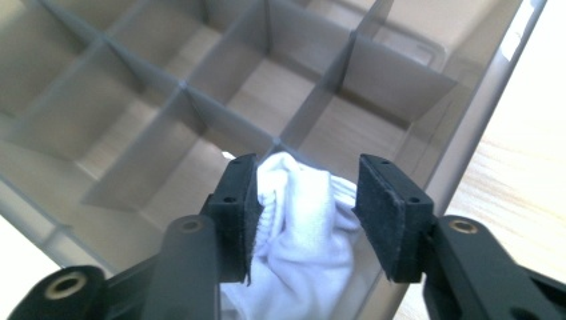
Along the viewing direction, how far away is the surface at (317, 23)? Report lengths in millimetres. roughly 163 millimetres
Work out how far the surface at (330, 127) is from the camera's viewpoint. Report lengths in millimetres. roughly 192 millimetres
Tell me if the surface at (207, 91) is nearer to the camera than 73 millimetres. no
